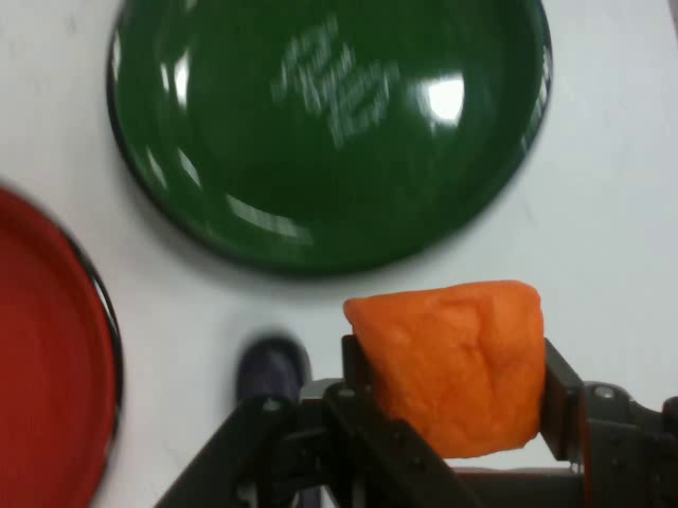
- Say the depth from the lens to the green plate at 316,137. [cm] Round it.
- 35cm.
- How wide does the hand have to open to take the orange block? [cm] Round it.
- 4cm.
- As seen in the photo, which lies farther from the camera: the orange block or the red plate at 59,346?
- The red plate.
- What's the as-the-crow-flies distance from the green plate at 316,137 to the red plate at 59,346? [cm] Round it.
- 18cm.
